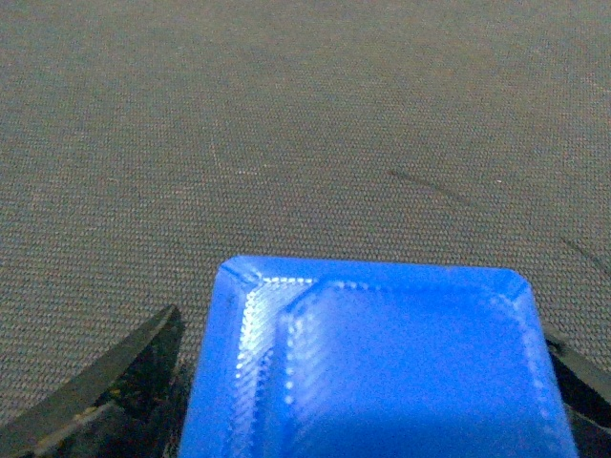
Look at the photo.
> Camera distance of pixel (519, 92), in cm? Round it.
19 cm
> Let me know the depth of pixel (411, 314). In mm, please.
62 mm
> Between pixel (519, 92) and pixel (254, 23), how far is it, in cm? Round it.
15 cm
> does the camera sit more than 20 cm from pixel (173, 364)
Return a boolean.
false
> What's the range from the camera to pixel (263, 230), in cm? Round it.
14 cm
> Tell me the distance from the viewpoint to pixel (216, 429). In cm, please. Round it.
6 cm
